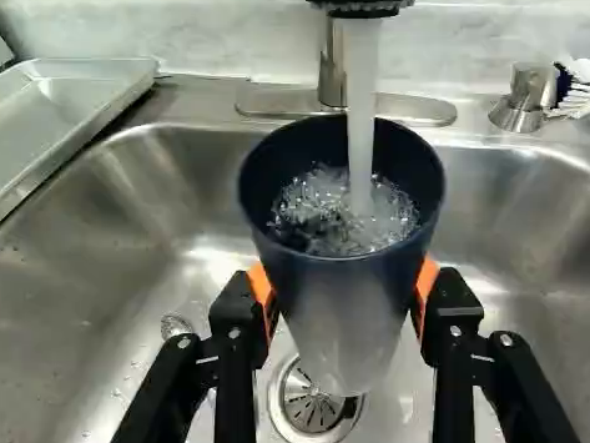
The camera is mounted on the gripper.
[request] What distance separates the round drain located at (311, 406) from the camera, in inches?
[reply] around 14 inches
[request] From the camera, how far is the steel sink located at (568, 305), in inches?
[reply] around 11 inches
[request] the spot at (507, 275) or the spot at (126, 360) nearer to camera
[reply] the spot at (507, 275)
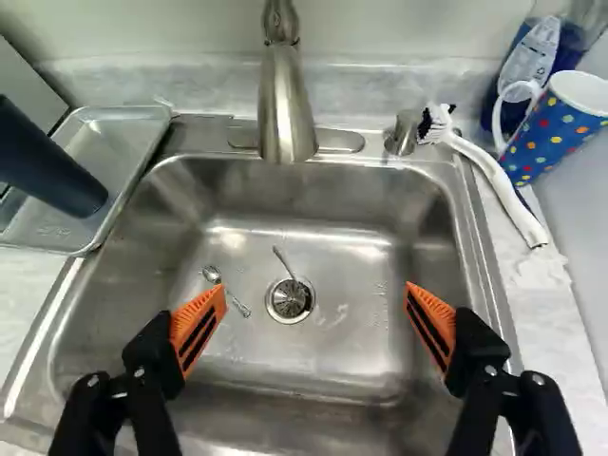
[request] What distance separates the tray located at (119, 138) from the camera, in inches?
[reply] around 18 inches
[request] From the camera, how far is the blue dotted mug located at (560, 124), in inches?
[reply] around 10 inches
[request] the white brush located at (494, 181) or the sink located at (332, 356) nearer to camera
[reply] the white brush
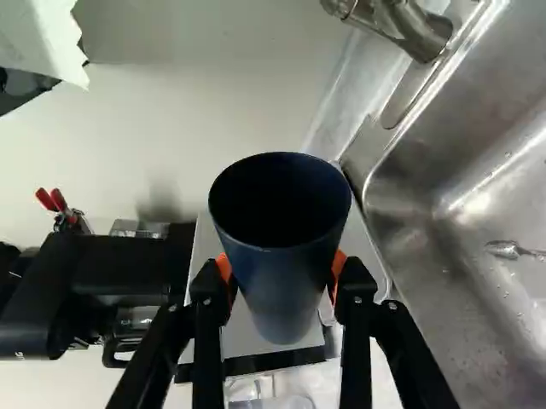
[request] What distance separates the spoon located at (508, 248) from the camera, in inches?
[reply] around 13 inches
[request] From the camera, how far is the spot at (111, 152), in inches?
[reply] around 19 inches
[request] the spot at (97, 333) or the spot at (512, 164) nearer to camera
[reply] the spot at (512, 164)
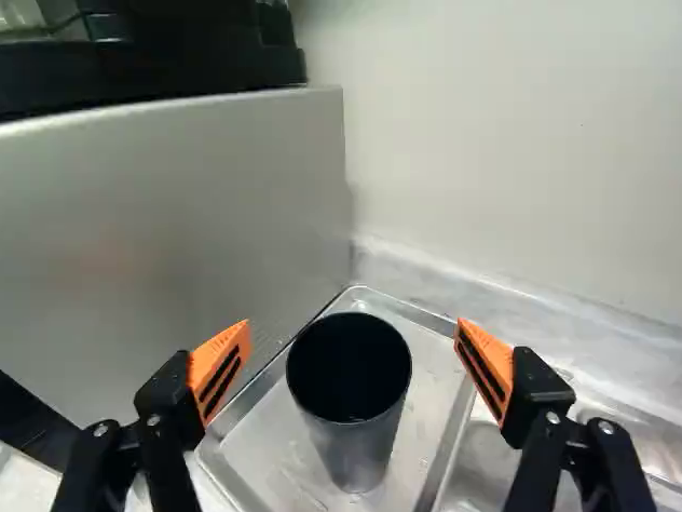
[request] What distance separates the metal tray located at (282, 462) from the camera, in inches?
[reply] around 10 inches
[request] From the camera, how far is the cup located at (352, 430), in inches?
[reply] around 6 inches
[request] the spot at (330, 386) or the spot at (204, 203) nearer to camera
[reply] the spot at (204, 203)
